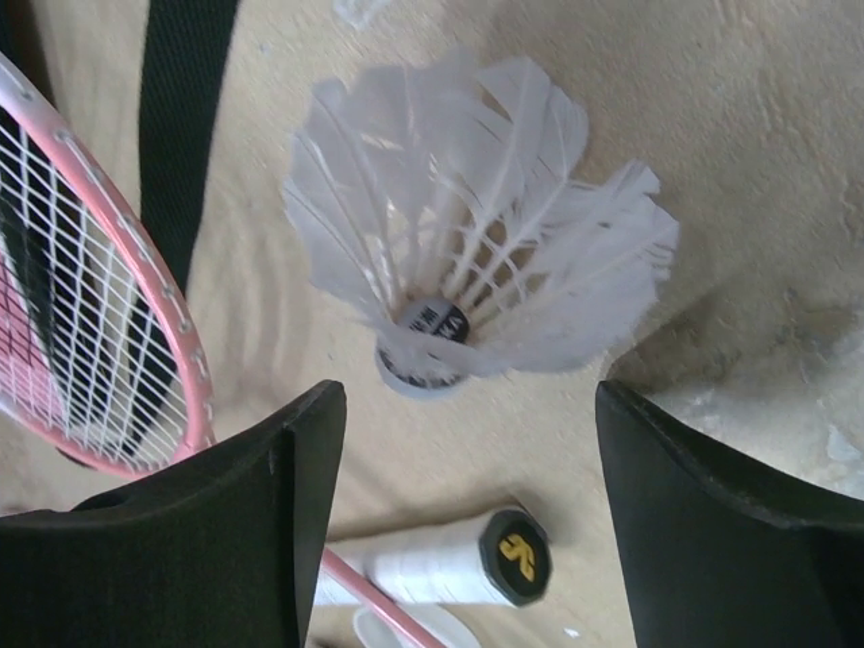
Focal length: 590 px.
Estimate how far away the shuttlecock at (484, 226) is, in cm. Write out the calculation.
Actual size ≈ 7.2 cm
Opposite edges: (447, 56), (515, 368)
Apparent size = √((515 − 447)² + (368 − 56)²) = 319 px
Depth = focal length × actual size / apparent size = 590 × 7.2 / 319 = 13.3 cm
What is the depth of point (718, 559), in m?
0.076
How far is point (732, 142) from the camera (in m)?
0.108
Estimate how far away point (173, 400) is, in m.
0.248
